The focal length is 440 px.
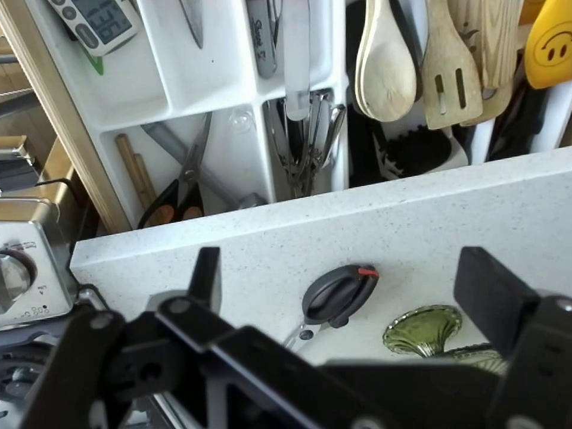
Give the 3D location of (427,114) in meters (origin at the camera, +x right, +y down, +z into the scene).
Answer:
(0.160, -0.115, 0.513)

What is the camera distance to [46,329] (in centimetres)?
43.6

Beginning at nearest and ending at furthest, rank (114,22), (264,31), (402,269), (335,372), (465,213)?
(335,372), (114,22), (264,31), (465,213), (402,269)

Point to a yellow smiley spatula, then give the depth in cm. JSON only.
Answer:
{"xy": [557, 44], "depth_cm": 48.5}

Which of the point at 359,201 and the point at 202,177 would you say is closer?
the point at 359,201

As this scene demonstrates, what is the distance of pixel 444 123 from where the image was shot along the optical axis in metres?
0.52

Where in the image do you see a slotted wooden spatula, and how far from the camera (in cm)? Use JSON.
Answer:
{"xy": [451, 89], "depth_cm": 49.1}

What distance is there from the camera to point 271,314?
554mm

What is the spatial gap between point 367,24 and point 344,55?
42mm

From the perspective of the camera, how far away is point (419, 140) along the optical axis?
0.58 metres

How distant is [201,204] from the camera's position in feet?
1.81

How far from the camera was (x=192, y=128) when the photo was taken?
500 millimetres

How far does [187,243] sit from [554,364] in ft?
1.28

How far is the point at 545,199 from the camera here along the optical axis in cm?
49.7

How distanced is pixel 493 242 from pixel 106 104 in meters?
0.47

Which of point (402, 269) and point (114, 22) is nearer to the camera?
point (114, 22)

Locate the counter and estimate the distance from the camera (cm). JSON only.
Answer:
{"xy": [251, 263], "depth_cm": 48.4}

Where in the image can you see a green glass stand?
(421, 328)

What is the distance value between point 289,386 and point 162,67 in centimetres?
41.8

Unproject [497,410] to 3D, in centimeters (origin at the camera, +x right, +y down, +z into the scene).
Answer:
(3.5, 3.3, 7.6)

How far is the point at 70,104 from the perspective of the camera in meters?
0.43
